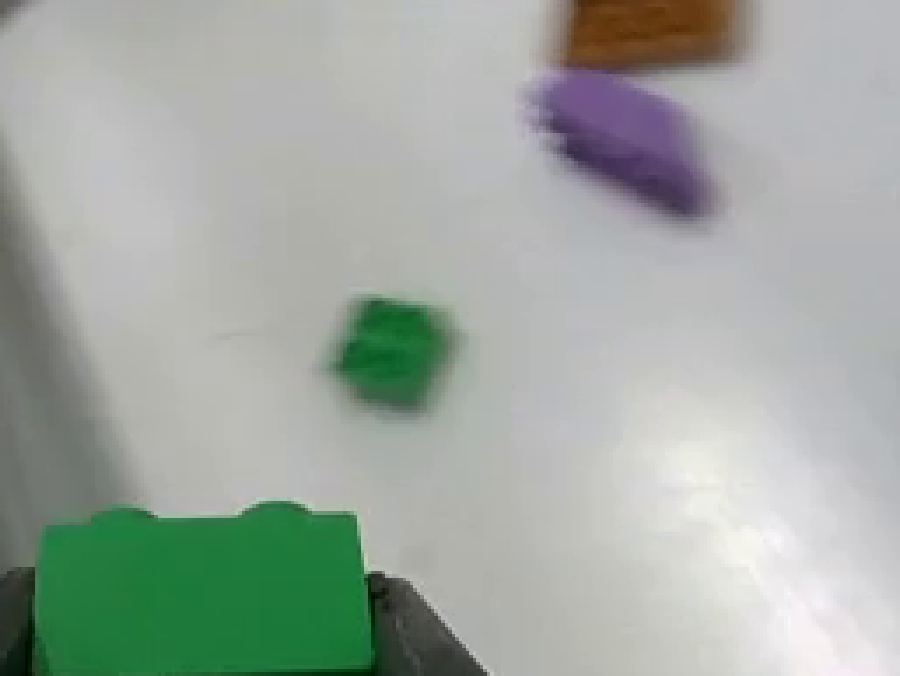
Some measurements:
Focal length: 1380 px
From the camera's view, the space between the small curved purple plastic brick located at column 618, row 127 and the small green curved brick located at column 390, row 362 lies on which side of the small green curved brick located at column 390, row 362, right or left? Right.
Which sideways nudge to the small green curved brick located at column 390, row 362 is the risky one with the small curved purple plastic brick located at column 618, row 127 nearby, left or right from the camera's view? Right.
